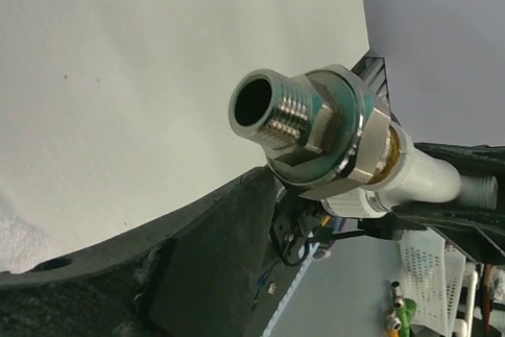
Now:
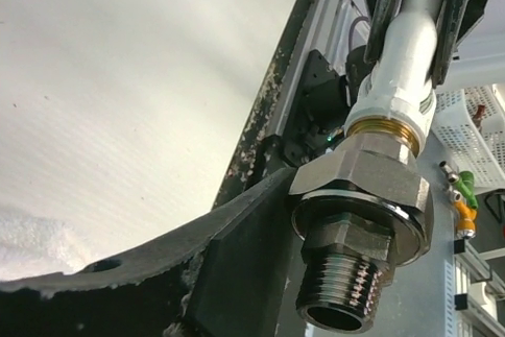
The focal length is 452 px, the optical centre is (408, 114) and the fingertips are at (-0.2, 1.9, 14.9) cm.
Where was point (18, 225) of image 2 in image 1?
[6, 229]
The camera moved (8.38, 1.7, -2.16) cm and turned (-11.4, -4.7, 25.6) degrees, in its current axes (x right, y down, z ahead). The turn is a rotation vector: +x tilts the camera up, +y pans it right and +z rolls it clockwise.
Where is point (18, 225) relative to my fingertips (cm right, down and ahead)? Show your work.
Match in image 1: (6, 229)
Lens distortion: small
With the camera's turn undone = (6, 229) rotated by (11.4, 4.7, -25.6) degrees = (147, 270)
Shift in x = 147 - 18 = 129 px
Pixels from centre = 147 - 408 = -261 px
Depth = (focal length * move right - pixels from centre * move ahead) / shift = (452 * 8.38 - (-261) * (-2.16)) / 129 = (3787.76 - 563.76) / 129 = 3224 / 129 = 25.0 cm
Right of the camera ≈ -21.9 cm
Down from the camera ≈ 6.3 cm
Offset = (right, down, depth) - fingertips = (-21.9, 6.3, 25.0) - (-0.2, 1.9, 14.9) = (-21.7, 4.4, 10.1) cm
Between the fingers? no
